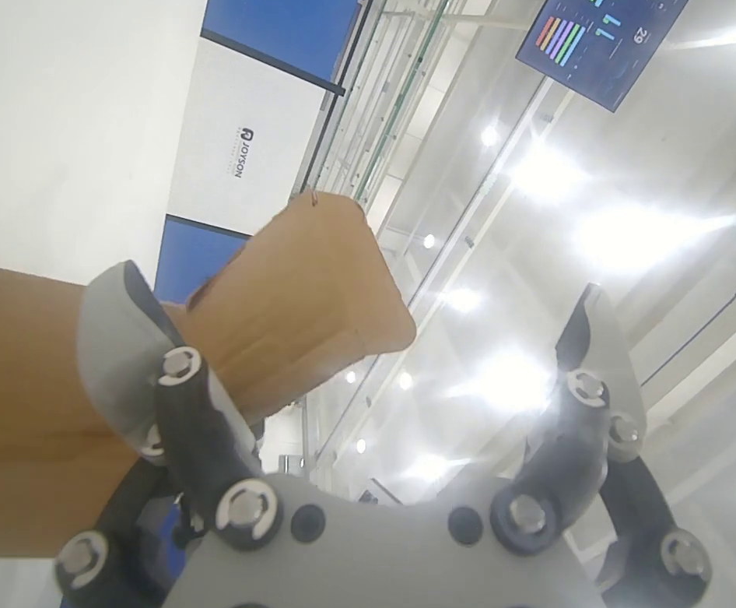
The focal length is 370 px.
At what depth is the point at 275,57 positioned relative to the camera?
2522 mm

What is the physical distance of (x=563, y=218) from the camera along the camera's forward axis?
14.665 feet

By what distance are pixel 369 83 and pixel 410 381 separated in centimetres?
534.3

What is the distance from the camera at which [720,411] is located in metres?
3.47

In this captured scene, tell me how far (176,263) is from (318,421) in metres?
5.24

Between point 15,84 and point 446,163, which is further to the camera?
point 446,163

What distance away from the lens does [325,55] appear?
254.5 centimetres

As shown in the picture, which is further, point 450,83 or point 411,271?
point 411,271

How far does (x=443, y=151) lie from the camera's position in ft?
18.47

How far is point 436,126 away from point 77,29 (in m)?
6.28

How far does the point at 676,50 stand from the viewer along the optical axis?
3.16 m

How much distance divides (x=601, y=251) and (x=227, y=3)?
4.40m

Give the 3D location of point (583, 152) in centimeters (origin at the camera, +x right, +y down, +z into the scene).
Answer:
(258.2, -179.9, 413.6)

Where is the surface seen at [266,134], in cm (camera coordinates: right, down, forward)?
(-79.4, -131.7, 281.4)

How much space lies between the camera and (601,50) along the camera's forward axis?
2664 mm

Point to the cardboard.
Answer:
[6,399]

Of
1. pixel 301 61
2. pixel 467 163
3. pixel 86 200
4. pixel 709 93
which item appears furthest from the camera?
pixel 467 163

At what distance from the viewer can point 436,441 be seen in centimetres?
679.4
